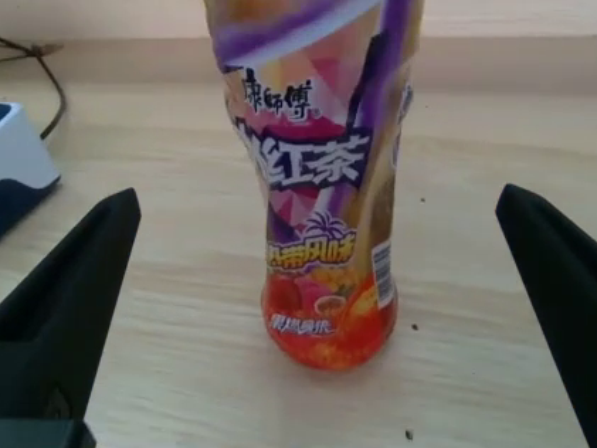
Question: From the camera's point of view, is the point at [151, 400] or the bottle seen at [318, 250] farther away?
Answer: point at [151, 400]

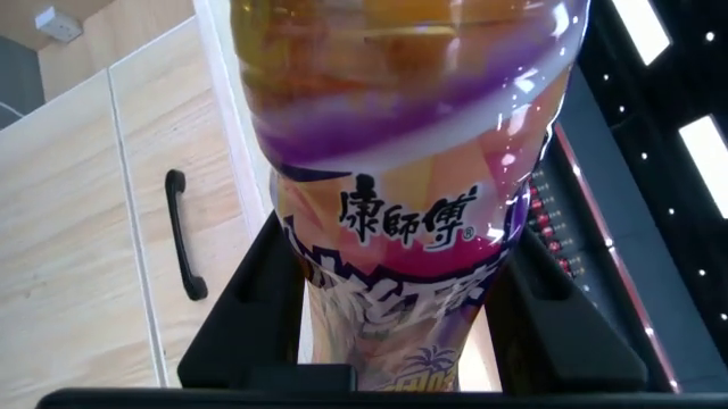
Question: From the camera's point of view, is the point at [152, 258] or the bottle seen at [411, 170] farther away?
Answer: point at [152, 258]

